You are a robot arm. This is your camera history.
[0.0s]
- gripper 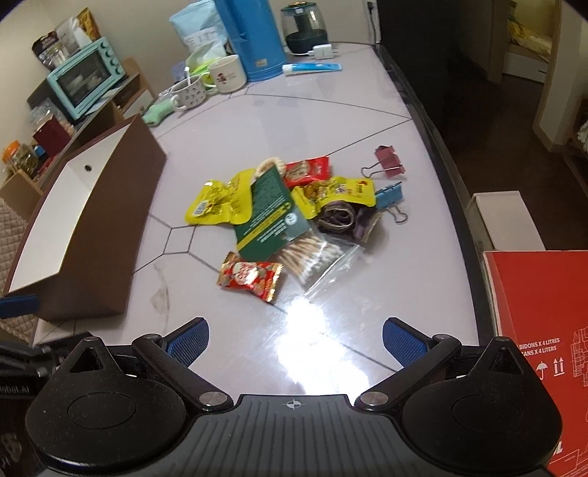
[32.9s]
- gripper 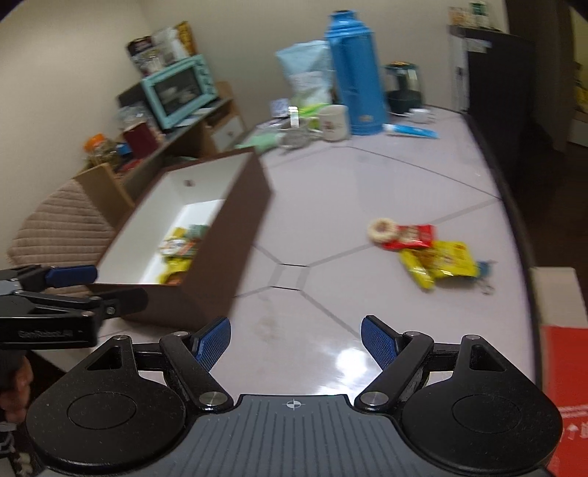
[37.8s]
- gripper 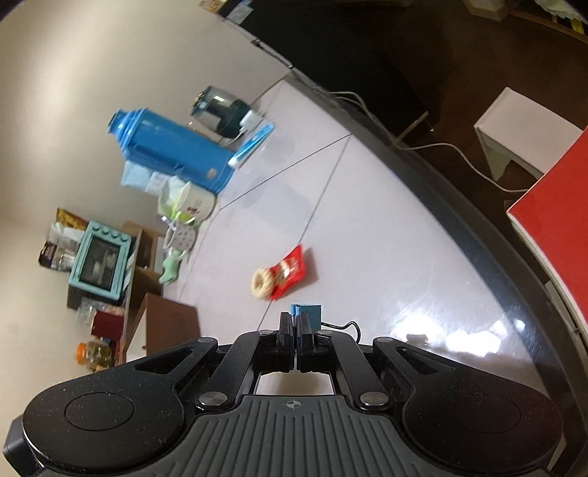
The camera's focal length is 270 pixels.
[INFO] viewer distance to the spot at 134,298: 1331 mm
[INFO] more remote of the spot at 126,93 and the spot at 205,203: the spot at 126,93
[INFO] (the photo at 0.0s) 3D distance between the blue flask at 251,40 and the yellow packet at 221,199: 457 mm
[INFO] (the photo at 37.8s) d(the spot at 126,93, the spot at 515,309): 1438 mm
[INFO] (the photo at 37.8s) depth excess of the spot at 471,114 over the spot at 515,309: 804 mm
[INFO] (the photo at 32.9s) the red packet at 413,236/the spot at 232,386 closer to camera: the spot at 232,386
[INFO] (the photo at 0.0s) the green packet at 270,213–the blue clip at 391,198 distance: 146 mm
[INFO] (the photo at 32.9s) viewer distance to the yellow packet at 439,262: 337 mm
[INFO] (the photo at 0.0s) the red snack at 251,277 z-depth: 290 mm
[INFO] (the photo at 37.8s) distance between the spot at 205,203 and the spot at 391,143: 499 mm
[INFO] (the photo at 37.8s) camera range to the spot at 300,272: 350 mm
